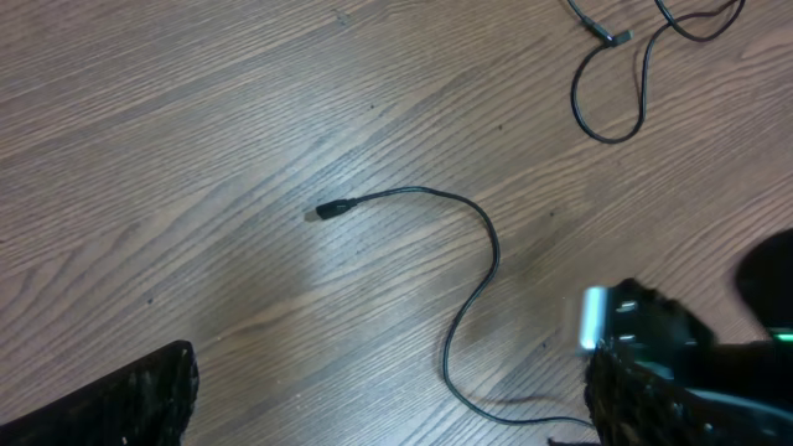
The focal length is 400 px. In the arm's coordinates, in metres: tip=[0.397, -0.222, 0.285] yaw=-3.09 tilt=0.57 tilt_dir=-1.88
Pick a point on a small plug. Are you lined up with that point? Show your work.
Small plug: at (331, 209)
Where the gripper would land: (326, 281)
Offset right in the image ≈ 0.003 m
Offset up in the image ≈ 0.068 m
Image right, in the arm's axes = (cos(yaw), sin(yaw)) = (cos(-3.09), sin(-3.09)) = (-0.999, -0.052)
Image up, in the arm's axes = (-sin(yaw), cos(yaw)) = (0.052, -0.999)
Move = offset right × image right + offset up × image up = 0.003 × (-0.999, -0.052) + 0.068 × (0.052, -0.999) = (0.001, -0.068) m
New position = tip + move = (0.397, -0.222) + (0.001, -0.068) = (0.398, -0.290) m
Length of the move = √(0.001² + (-0.068)²) = 0.068 m
Lined up (within 0.02 m)? 0.068 ≥ 0.02, so no
